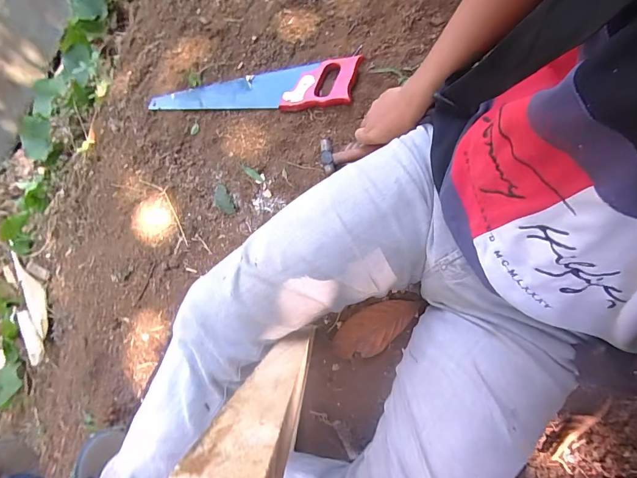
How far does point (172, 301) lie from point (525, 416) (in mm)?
577

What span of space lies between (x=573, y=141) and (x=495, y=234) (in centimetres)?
12.0

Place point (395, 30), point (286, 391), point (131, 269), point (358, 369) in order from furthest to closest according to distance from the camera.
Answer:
point (131, 269) > point (395, 30) > point (358, 369) > point (286, 391)

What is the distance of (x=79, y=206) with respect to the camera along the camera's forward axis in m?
1.17

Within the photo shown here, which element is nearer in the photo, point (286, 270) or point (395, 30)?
point (286, 270)

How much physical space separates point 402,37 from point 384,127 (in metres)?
0.24

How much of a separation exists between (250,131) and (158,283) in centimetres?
34.1

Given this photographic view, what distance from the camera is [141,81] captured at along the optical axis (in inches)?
32.99

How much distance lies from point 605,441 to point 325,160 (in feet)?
1.86

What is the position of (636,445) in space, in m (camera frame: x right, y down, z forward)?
(0.415, 0.270, 0.460)

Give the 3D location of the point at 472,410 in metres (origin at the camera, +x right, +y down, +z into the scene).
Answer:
(0.160, 0.178, 0.369)

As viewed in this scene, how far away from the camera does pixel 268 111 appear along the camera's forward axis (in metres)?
0.67

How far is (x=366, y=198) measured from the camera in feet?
1.34

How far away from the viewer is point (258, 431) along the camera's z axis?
199 millimetres

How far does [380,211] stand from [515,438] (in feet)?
0.89

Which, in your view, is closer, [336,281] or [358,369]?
[336,281]

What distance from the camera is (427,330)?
446 millimetres

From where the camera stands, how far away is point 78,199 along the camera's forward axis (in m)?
1.19

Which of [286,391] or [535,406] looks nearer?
[286,391]

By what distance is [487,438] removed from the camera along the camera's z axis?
0.36 metres

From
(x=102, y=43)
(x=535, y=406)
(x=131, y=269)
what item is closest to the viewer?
(x=535, y=406)

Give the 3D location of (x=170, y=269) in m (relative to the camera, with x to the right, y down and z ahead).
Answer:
(-0.281, 0.057, 0.682)

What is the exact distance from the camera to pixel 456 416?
373 millimetres
